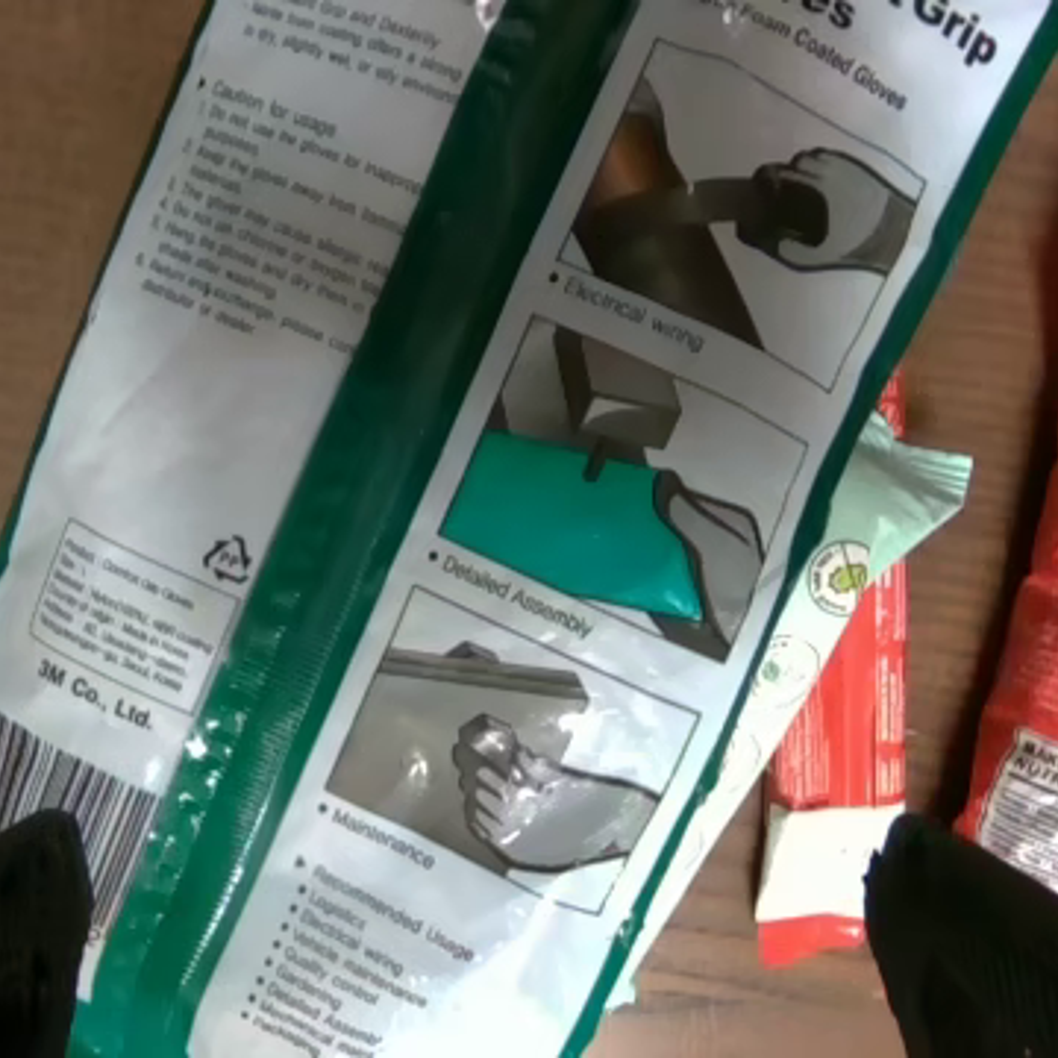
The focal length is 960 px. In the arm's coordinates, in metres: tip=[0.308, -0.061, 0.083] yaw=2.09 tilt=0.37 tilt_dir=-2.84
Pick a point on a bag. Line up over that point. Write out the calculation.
Bag: at (695, 145)
Going straight down, the gripper lands at: (435, 712)
Offset right in the image ≈ 0.039 m
Offset up in the image ≈ 0.088 m
Image right, in the arm's axes = (cos(yaw), sin(yaw)) = (cos(2.09), sin(2.09)) = (-0.496, 0.868)
Image up, in the arm's axes = (-sin(yaw), cos(yaw)) = (-0.868, -0.496)
Move = offset right * image right + offset up * image up = 0.039 * (-0.496, 0.868) + 0.088 * (-0.868, -0.496) = (-0.096, -0.010) m
New position = tip + move = (0.308, -0.061) + (-0.096, -0.010) = (0.212, -0.071) m
Length of the move = sqrt((-0.096)^2 + (-0.010)^2) = 0.097 m
Lined up already (within 0.02 m)? 0.097 >= 0.02, so no
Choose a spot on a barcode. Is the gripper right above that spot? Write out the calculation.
Barcode: at (30, 777)
Going straight down, the gripper lands at: (435, 712)
Offset right in the image ≈ -0.068 m
Offset up in the image ≈ -0.016 m
Image right, in the arm's axes = (cos(yaw), sin(yaw)) = (cos(2.09), sin(2.09)) = (-0.496, 0.868)
Image up, in the arm's axes = (-sin(yaw), cos(yaw)) = (-0.868, -0.496)
Move = offset right * image right + offset up * image up = -0.068 * (-0.496, 0.868) + (-0.016) * (-0.868, -0.496) = (0.048, -0.051) m
New position = tip + move = (0.308, -0.061) + (0.048, -0.051) = (0.356, -0.112) m
Length of the move = sqrt(0.048^2 + (-0.051)^2) = 0.070 m
Lined up (within 0.02 m)? 0.070 >= 0.02, so no
